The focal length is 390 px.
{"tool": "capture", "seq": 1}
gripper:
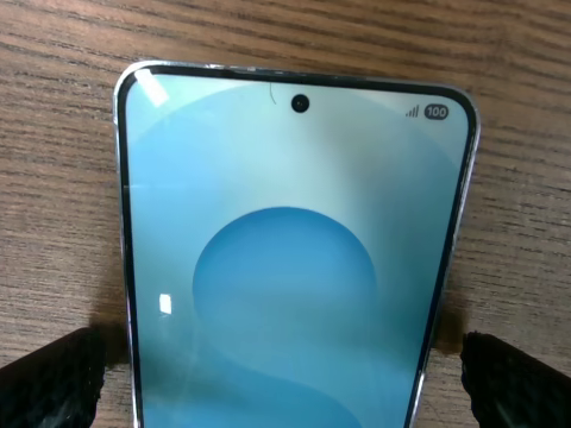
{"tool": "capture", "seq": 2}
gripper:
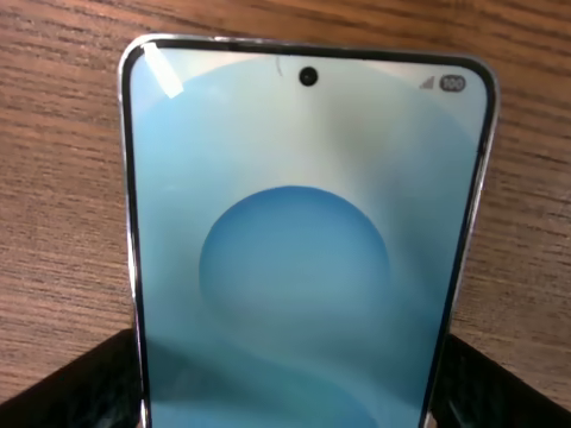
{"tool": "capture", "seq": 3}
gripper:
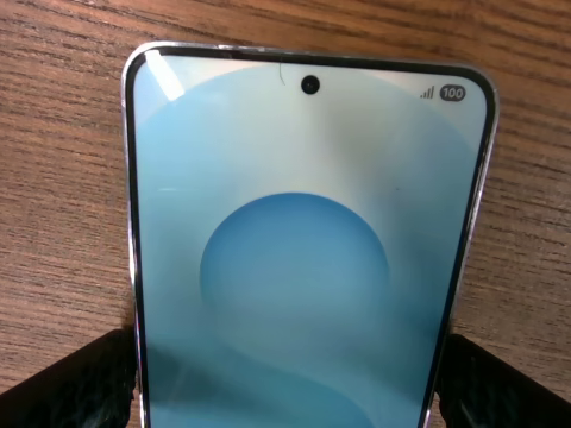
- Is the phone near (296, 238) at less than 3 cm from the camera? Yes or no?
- no
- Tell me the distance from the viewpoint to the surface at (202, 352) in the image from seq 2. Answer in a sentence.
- It's 8.7 cm away.
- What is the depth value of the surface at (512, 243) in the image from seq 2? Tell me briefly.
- About 8.8 cm.
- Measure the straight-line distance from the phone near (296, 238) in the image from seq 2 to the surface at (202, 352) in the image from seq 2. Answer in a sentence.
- The distance is about 3.5 cm.
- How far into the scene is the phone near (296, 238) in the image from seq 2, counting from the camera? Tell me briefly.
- About 8.0 cm from the camera.
